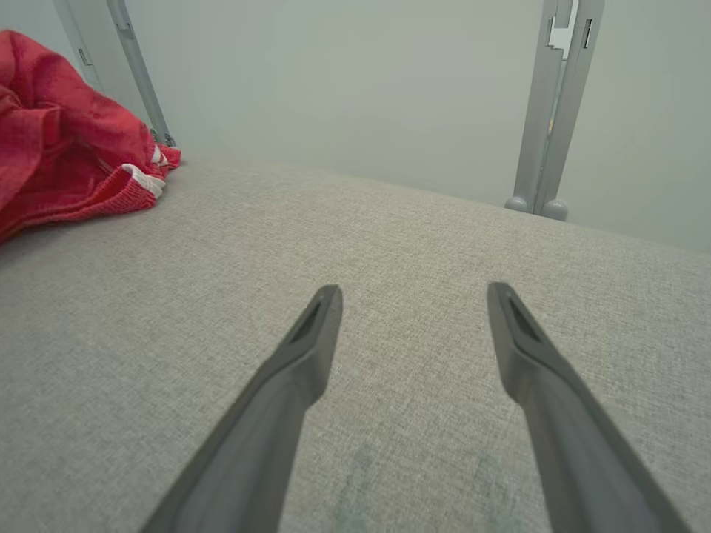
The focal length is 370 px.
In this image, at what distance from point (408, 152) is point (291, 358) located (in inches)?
25.72

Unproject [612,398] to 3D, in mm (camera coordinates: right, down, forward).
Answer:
(113, 59, 148)

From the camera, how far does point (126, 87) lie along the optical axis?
989mm

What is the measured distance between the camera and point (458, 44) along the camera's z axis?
1.753 feet

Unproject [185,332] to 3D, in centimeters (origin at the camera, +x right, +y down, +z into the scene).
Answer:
(-9.2, 3.7, 21.2)

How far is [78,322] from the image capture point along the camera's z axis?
23.1 cm

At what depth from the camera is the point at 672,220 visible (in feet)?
1.60

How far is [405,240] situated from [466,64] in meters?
0.42

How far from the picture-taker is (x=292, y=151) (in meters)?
0.85

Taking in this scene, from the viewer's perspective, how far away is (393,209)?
318 millimetres

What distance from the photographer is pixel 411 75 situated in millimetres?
602

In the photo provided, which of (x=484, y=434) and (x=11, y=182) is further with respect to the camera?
(x=11, y=182)

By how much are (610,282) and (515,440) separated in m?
0.14

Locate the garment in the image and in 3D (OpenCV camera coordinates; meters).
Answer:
[9,140], at (-0.265, -0.097, 0.302)

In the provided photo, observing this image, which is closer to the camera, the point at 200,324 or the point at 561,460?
the point at 561,460

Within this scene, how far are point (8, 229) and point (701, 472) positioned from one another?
46.5 centimetres

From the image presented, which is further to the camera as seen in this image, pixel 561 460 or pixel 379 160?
pixel 379 160

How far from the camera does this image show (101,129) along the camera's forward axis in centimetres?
34.2
